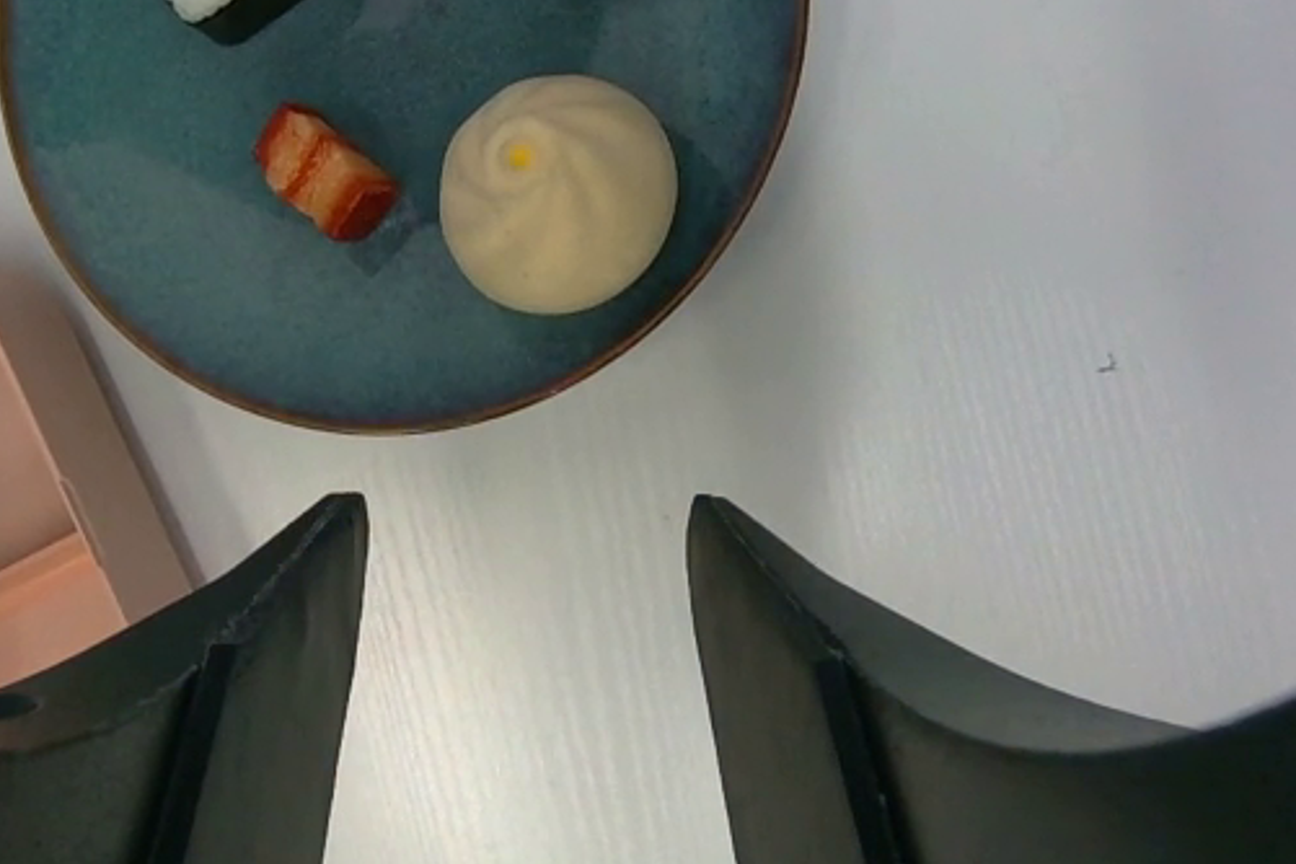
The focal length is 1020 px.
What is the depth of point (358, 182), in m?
0.261
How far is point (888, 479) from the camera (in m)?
0.266
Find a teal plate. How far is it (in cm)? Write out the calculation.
Position in the image: (138, 117)
Edges: (1, 94), (792, 94)
Size in pixels = 792 - 1 = 791 px
Actual size ~ 20.9 cm
Depth = focal length * actual size / size in pixels = 1020 * 20.9 / 791 = 27.0 cm
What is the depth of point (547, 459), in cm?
28.1
